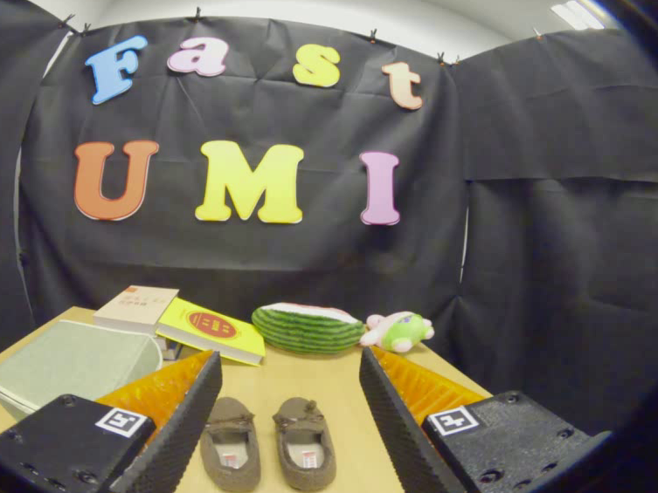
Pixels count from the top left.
d_depth(the point at column 498, row 230, the little plush toy seen at column 399, row 331) (inches) ... 12
more distant of the wooden table seen at column 325, row 380 / the point at column 51, row 307 ... point at column 51, row 307
the yellow book seen at column 210, row 331 depth (from camera) (inches) ... 25
the pale book seen at column 135, row 308 distance from lens (inches) ... 23
camera-nearest of the point at column 79, row 263 and the point at column 335, row 118 ... point at column 79, row 263
deeper of the toy watermelon slice seen at column 308, row 328 and the point at column 439, row 87 ... point at column 439, row 87
